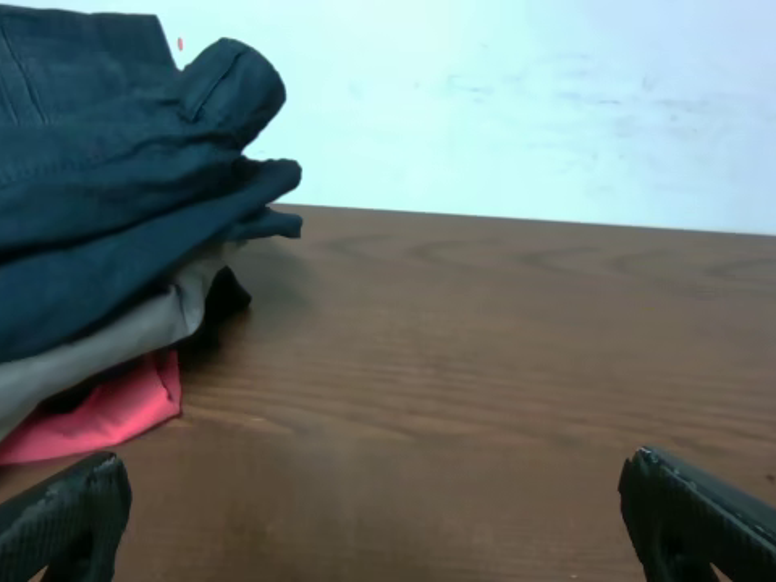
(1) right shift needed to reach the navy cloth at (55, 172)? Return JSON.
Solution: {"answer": false}
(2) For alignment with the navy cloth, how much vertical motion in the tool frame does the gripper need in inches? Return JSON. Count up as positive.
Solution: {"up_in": 0.9}
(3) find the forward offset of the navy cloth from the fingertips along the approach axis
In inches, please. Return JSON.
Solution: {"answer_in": 5.4}
